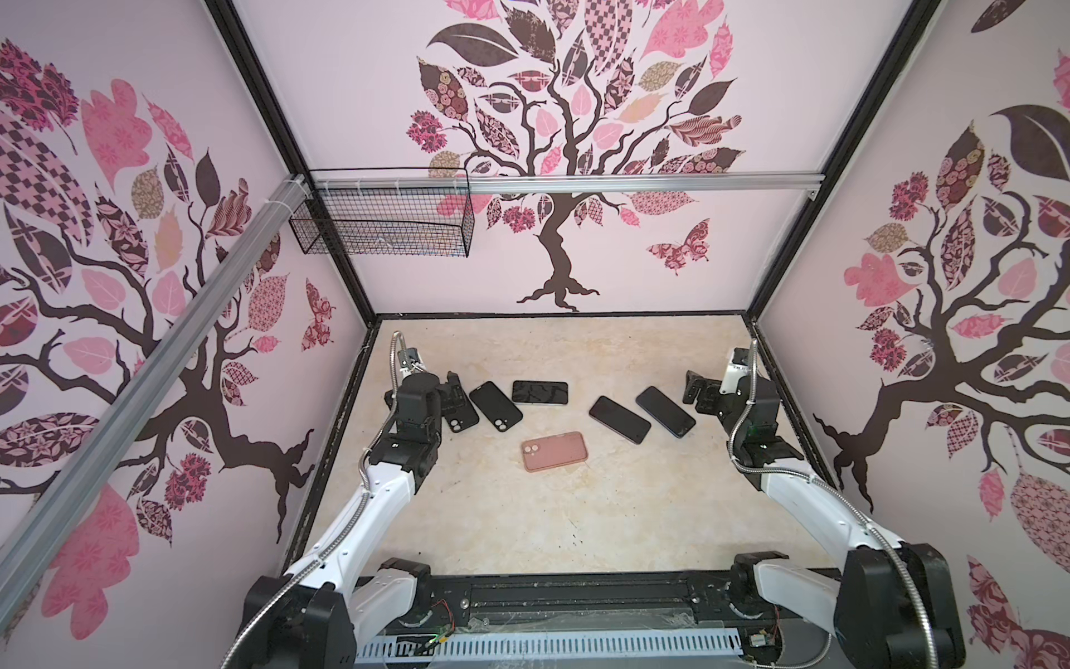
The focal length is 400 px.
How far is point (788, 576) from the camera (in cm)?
58.4
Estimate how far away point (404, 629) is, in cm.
72.2
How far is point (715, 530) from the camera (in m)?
0.84
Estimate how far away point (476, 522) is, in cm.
85.1
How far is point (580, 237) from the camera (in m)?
1.10
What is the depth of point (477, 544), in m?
0.83
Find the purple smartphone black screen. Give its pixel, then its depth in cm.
(628, 424), 99.7 cm
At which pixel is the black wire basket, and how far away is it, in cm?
(328, 220), 97.5 cm
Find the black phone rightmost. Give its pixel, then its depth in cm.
(651, 400), 103.6 cm
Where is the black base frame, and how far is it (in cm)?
(609, 604), 76.1 cm
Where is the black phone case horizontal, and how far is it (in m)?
(560, 392), 1.060 m
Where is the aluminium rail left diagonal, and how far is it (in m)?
(106, 428), 0.499 m
